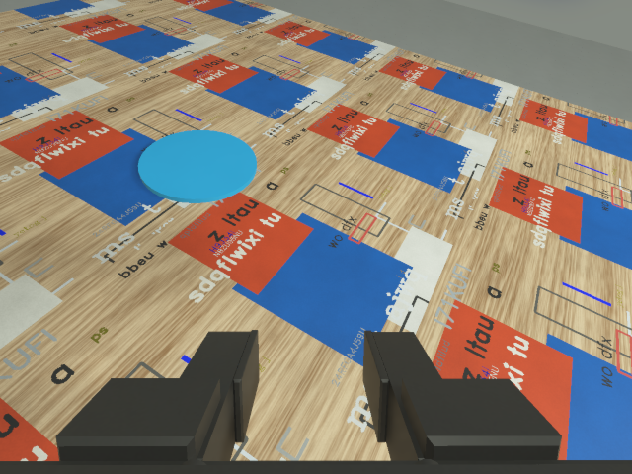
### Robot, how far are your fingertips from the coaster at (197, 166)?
21.3 cm

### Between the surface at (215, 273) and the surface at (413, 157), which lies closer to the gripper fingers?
the surface at (215, 273)

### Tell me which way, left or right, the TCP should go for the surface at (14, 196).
left

